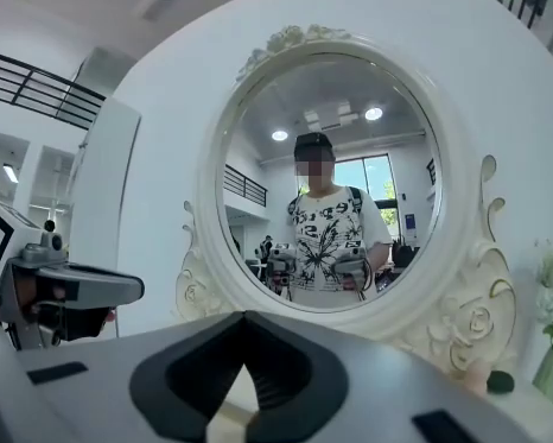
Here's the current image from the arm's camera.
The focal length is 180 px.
- How far off is the spot at [148, 168] from the spot at [246, 279], in centimetres?
= 64.0
- Can you tell me which is farther away, the spot at [148, 168] or the spot at [163, 76]?
= spot at [163, 76]
- Which is the far one, the spot at [148, 87] or the spot at [81, 239]?
= spot at [148, 87]
- the camera and the spot at [205, 143] more than 50 cm apart? Return a boolean.
= false
- Please tell me the depth of the spot at [138, 103] as seen from the camera. In centimetres, please.
= 89.5
- Estimate depth: the spot at [246, 279]. In centimetres, please.
= 33.7
- how far between the spot at [81, 239] and the spot at [148, 87]
In centimetres, please.
= 106.9
